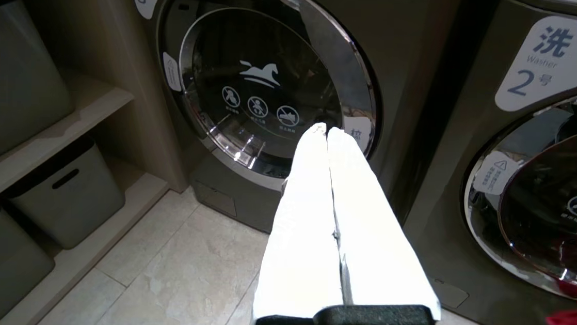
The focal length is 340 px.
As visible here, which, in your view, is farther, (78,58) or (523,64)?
(78,58)

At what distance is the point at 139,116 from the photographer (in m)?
1.072

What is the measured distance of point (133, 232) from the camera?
3.979 feet

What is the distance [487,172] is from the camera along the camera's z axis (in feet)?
2.042

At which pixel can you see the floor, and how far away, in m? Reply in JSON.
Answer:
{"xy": [181, 260], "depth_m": 1.138}

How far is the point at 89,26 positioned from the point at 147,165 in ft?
1.769

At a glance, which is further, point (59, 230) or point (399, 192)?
point (59, 230)

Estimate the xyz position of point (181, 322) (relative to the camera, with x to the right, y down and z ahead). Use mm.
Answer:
(-311, 465, 1006)

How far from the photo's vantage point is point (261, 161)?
900mm

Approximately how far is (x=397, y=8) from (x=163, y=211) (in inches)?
42.13

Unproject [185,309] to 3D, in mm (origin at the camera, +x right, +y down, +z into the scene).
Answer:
(-309, 439, 1029)

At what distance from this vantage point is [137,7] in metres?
0.799

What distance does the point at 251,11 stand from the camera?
2.055 ft

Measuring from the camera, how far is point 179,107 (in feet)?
3.004

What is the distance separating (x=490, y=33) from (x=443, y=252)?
539mm

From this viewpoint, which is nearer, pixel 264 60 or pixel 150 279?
pixel 264 60

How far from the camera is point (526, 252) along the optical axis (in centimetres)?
70.7

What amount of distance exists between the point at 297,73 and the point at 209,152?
0.433 meters
